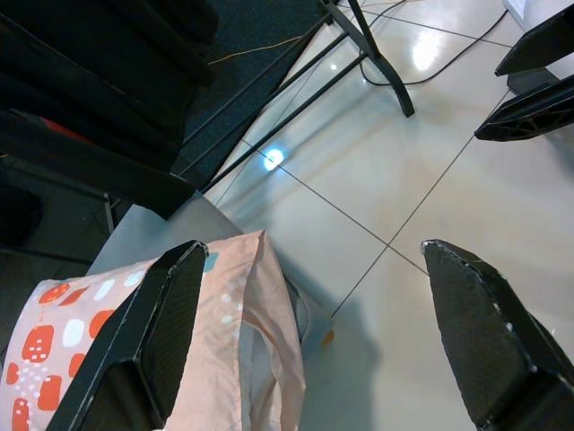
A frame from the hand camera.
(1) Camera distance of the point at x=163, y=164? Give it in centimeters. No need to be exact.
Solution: It's about 82 cm away.
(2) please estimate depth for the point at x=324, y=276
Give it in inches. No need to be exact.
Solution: About 35 in.
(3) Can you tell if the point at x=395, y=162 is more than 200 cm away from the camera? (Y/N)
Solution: N
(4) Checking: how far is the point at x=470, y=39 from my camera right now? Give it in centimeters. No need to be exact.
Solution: Around 87 cm.
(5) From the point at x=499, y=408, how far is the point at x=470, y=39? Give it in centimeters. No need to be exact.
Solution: About 101 cm.
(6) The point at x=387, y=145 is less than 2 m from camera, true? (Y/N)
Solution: Y
